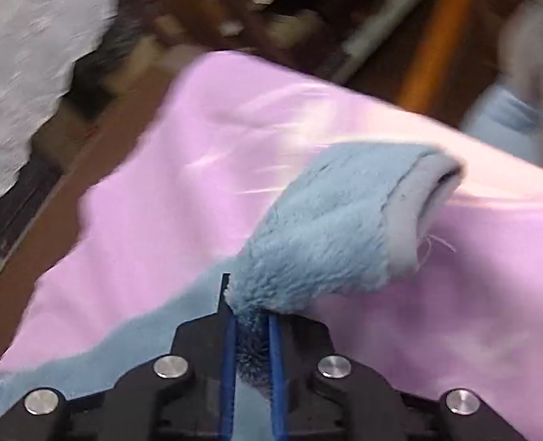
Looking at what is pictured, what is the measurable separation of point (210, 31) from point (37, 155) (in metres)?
0.668

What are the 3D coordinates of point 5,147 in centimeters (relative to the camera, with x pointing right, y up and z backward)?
(-71.0, 18.2, -92.1)

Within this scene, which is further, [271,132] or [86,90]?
[86,90]

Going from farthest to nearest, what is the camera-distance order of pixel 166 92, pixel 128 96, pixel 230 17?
pixel 230 17 > pixel 128 96 > pixel 166 92

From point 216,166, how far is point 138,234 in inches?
3.24

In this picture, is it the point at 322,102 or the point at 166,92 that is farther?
the point at 166,92

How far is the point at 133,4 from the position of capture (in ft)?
2.795

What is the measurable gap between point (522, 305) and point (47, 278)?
408 mm

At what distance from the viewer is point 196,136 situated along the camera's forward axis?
0.321m

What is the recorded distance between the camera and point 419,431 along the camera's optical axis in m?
0.066

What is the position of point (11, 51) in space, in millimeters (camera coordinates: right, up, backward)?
(-662, 420, -829)

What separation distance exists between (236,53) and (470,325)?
33.3 centimetres

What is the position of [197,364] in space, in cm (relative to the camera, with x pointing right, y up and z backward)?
(-1.5, -3.1, -8.3)

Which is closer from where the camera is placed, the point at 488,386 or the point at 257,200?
the point at 488,386

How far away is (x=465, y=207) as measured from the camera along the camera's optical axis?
0.137m

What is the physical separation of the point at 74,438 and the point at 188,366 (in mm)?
27

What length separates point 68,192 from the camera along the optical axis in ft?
1.571

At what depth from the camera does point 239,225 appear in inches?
9.27

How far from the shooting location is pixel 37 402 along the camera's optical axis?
6.3cm

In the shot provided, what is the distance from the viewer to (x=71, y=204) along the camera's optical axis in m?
0.448

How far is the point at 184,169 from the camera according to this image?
12.14 inches

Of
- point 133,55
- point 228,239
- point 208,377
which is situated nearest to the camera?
point 208,377

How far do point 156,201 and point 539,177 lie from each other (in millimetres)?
264
